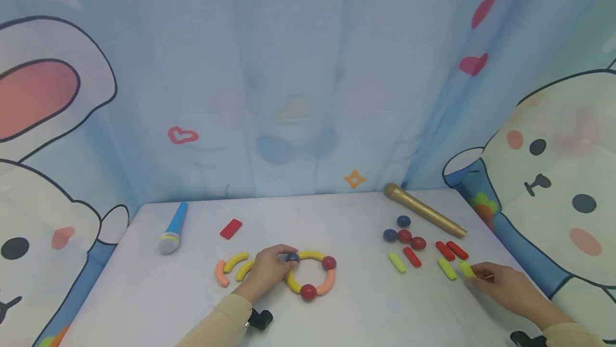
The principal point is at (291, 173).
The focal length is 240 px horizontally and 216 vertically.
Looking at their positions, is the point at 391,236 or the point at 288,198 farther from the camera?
the point at 288,198

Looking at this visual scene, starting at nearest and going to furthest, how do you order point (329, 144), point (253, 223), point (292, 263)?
1. point (292, 263)
2. point (329, 144)
3. point (253, 223)

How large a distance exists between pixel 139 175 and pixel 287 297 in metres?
0.52

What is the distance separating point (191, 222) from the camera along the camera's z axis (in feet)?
2.19

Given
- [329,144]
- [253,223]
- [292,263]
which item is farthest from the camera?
[253,223]

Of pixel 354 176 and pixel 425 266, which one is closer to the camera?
pixel 425 266

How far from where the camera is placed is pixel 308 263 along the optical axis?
1.834ft

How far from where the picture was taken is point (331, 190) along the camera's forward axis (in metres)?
0.76

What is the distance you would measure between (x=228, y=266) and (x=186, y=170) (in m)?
0.31

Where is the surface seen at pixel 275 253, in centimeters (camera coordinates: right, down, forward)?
(-3.5, 19.6, 52.2)

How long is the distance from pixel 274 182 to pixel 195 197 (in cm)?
27.1

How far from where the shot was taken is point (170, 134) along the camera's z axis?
555 millimetres

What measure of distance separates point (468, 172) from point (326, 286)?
58.8 cm

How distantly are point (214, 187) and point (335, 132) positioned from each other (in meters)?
0.43

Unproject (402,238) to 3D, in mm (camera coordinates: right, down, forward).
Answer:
(281, 182, 598)

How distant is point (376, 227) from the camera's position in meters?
0.66

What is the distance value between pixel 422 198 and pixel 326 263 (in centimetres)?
43.5

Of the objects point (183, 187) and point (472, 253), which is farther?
point (183, 187)

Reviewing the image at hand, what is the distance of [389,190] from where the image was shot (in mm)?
710

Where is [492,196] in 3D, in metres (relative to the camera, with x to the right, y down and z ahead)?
(0.564, 0.070, 0.666)

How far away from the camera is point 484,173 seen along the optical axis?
706mm

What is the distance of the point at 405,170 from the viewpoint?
2.321 ft

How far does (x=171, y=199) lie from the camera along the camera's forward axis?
74.6cm
